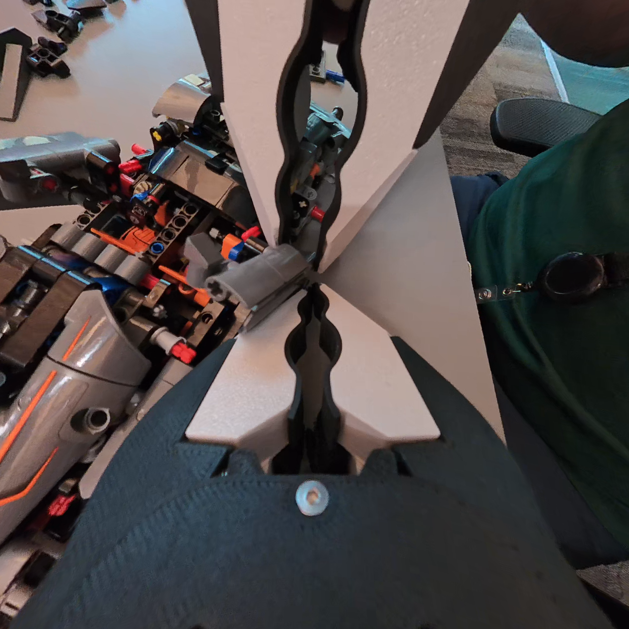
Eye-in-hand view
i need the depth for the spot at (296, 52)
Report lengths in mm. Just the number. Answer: 75
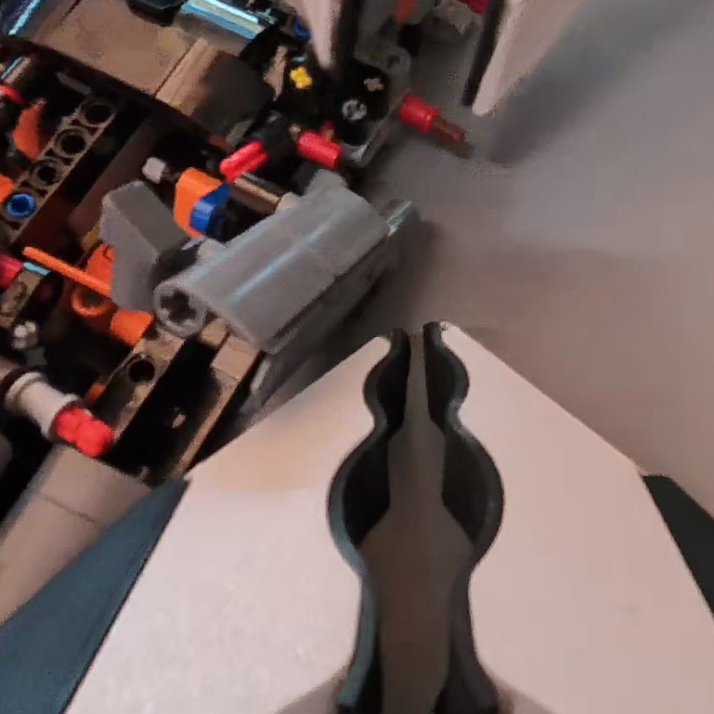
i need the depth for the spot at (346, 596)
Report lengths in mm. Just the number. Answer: 77
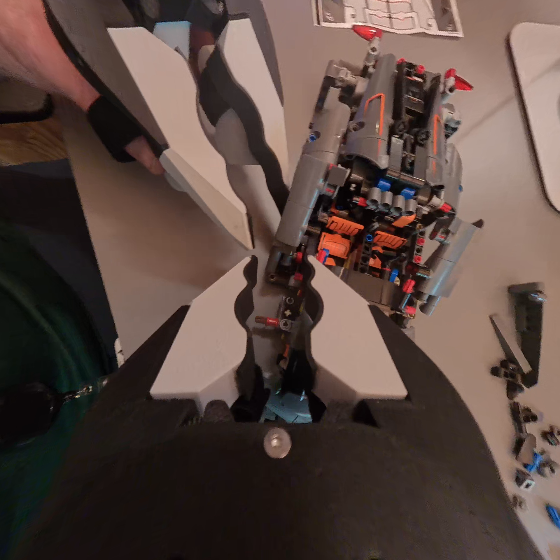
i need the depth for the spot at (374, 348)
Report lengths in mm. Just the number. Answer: 76
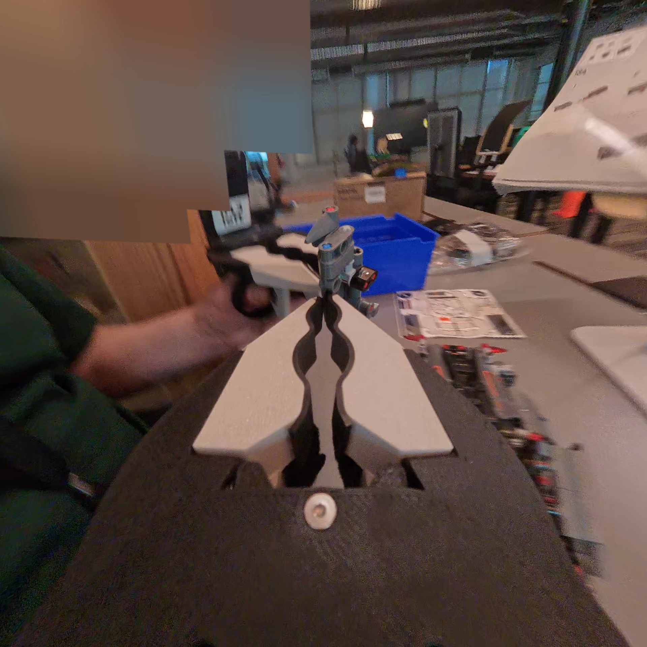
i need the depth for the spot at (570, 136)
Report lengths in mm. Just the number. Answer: 328
